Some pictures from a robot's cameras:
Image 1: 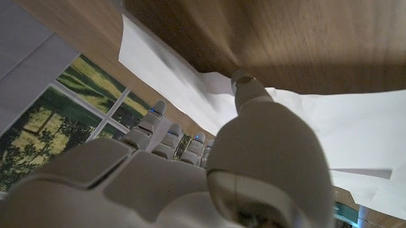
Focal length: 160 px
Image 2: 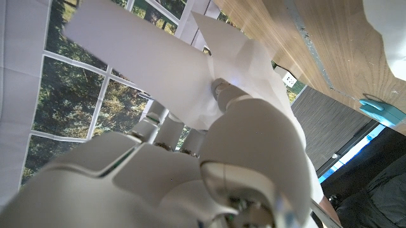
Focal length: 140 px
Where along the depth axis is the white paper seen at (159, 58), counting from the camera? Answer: Somewhere near 115 mm.
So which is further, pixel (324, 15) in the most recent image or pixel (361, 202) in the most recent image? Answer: Pixel (361, 202) in the most recent image is deeper.
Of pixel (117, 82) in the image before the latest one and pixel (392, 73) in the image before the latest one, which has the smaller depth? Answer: Pixel (392, 73) in the image before the latest one is closest.
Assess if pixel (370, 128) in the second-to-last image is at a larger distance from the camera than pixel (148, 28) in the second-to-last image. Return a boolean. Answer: false
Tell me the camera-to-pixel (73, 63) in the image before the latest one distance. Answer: About 353 mm.
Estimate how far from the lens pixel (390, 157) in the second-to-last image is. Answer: I'd estimate 152 mm.
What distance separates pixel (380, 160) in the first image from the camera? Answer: It's roughly 161 mm from the lens.
